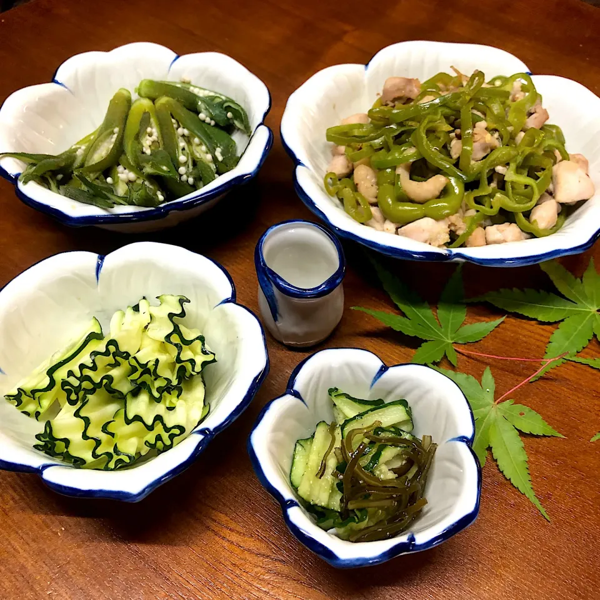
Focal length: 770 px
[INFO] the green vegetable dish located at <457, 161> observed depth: 41.4cm
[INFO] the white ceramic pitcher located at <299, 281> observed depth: 39.6cm
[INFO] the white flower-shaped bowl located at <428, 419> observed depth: 33.3cm
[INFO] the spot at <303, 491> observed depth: 31.4cm
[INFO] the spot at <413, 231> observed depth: 39.1cm
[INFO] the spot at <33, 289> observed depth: 34.9cm
